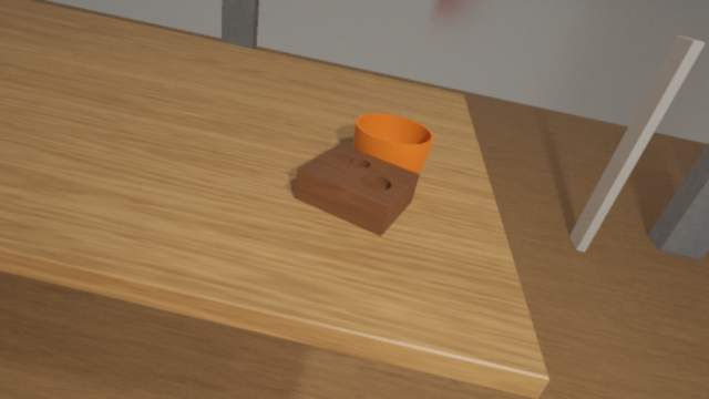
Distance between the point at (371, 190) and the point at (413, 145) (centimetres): 11.8 cm
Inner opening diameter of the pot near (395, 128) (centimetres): 10.8 cm
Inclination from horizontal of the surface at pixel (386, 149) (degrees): 89 degrees
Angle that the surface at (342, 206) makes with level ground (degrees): 90 degrees
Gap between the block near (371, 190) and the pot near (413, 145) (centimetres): 0.9 cm
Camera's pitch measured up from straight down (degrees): 60 degrees
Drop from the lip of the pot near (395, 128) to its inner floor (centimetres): 6.3 cm
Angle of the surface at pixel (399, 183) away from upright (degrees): 89 degrees
